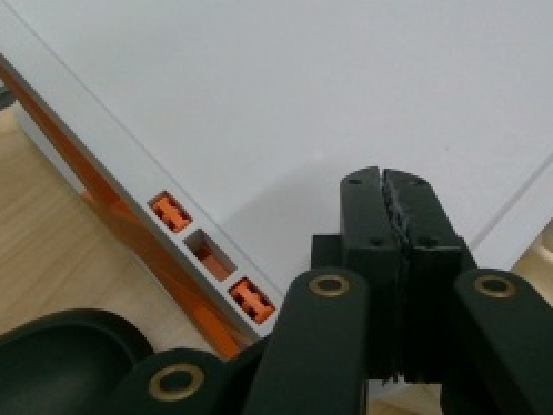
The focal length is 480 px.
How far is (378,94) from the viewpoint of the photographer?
0.418 feet

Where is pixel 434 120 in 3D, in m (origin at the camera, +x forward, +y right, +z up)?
(0.124, 0.042, 0.023)

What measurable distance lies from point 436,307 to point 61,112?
95 mm

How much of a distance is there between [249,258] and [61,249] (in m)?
0.21

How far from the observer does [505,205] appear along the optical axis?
11.4 centimetres

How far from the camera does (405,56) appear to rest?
13.3 cm

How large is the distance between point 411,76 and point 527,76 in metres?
0.04

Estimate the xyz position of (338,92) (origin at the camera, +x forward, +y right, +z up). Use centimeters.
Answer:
(12.7, 1.7, 3.1)

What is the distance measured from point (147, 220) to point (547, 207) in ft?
0.31

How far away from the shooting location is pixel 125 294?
0.899ft

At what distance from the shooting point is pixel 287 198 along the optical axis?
111mm

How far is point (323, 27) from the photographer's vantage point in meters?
0.14

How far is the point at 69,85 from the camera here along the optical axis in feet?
0.40

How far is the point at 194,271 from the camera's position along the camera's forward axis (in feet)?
0.36

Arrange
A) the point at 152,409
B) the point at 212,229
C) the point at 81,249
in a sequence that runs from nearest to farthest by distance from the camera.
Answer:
the point at 152,409 < the point at 212,229 < the point at 81,249

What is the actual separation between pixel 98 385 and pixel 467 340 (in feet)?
0.67

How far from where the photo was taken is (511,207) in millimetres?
113

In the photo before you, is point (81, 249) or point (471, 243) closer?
point (471, 243)

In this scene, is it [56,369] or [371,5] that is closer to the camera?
[371,5]

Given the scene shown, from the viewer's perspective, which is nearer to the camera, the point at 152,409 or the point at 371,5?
the point at 152,409

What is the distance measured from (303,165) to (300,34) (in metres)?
0.04

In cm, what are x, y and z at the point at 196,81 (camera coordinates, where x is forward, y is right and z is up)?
(12.6, -2.0, 3.2)

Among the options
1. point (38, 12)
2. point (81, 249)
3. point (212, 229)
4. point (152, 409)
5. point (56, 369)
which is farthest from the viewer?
point (81, 249)
